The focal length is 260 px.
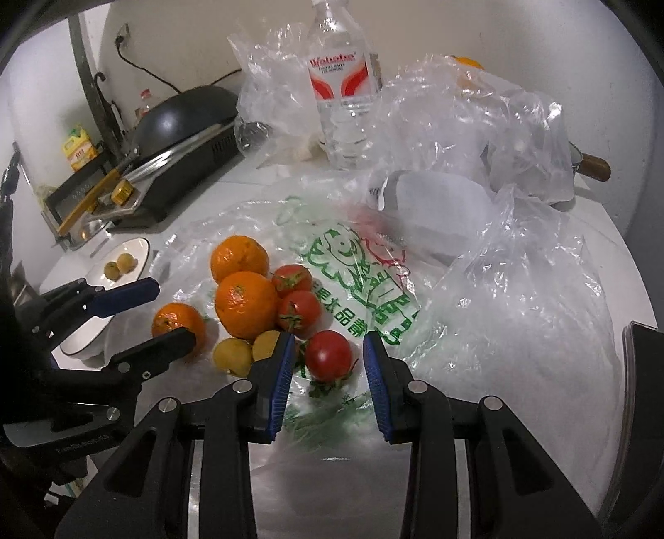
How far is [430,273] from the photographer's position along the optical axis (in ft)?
0.489

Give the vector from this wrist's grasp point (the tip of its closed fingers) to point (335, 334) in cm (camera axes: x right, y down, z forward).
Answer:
(0.2, -0.2, 0.4)

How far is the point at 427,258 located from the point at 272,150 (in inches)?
12.95

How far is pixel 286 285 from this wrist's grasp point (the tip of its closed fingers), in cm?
4.9

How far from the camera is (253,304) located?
14.1 cm

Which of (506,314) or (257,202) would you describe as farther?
(257,202)

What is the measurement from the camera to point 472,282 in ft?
0.384

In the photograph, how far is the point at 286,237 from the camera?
0.209 metres

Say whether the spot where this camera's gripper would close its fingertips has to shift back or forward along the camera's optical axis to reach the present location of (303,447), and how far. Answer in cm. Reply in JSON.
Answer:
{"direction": "back", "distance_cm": 2.1}

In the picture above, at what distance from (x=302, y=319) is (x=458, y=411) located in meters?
0.098

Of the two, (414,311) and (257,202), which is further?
(257,202)

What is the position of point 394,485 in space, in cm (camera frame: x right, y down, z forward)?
(3.1, 10.0, 8.4)

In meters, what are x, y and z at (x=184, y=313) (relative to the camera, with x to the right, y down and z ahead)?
(-0.099, 0.029, 0.153)

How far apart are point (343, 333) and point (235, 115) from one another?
19.94 inches

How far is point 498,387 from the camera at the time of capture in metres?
0.081

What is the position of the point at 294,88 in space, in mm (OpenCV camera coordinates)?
(-38, -202, 227)

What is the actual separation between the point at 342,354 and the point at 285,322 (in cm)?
3.9

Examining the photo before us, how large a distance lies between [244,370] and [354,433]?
7.2 cm

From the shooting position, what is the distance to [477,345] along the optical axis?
0.318 feet

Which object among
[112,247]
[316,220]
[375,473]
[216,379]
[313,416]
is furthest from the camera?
[112,247]

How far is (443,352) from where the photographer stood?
0.106 metres

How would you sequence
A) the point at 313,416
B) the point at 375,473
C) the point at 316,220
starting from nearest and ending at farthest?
the point at 375,473 → the point at 313,416 → the point at 316,220

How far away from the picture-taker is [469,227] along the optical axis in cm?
13.2

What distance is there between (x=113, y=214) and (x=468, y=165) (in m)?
0.474

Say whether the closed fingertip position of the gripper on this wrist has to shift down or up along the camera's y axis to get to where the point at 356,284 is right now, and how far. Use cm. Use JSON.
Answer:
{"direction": "up", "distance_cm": 2.7}

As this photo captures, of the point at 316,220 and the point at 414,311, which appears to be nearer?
the point at 414,311

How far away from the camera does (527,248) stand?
0.111 metres
